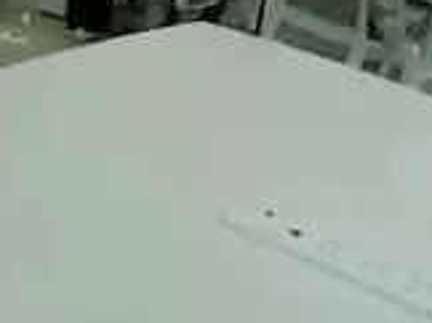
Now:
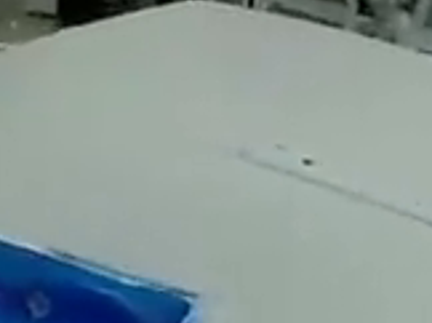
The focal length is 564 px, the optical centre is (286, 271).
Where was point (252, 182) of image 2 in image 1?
[232, 256]
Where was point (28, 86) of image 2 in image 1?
[10, 119]
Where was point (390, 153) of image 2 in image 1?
[385, 222]
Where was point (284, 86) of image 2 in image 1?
[279, 134]
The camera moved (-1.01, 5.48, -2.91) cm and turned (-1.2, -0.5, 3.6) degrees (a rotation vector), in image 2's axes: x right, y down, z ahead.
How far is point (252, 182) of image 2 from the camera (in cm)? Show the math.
Same point in image 1: (232, 256)
Lens distortion: small
Corrected for the turn = (232, 256) rotated by (1.2, 0.5, -3.6) degrees = (236, 247)
Disparity in y = 247 − 182 = 65 px
Pixels from centre = 247 − 271 = -24 px
Depth = (focal length × move down − pixels from centre × move ahead) ÷ disparity = (564 × 5.48 − (-24) × (-2.91)) ÷ 65 = (3090.72 − 69.84) ÷ 65 = 3020.88 ÷ 65 = 46.5 cm
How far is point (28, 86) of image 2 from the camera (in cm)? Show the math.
Same point in image 1: (10, 119)
Lens distortion: too large to triangulate
Depth ≈ 58.3 cm
